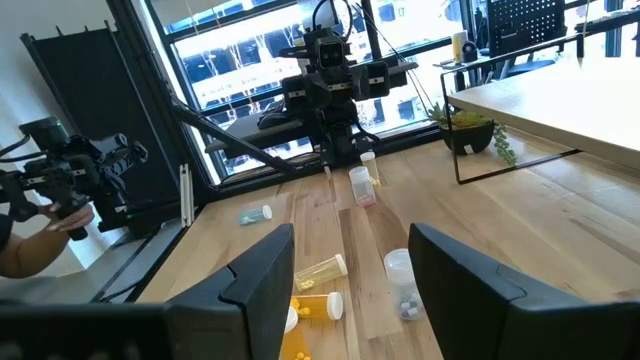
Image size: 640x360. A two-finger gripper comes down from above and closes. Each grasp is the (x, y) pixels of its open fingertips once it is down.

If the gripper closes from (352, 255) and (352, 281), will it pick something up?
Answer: No

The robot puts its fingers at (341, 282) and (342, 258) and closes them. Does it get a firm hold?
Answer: Yes

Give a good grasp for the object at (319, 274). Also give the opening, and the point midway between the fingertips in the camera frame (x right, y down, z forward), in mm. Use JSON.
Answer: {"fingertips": [[290, 281], [356, 264]], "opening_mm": 84, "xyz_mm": [-5, 113, 397]}

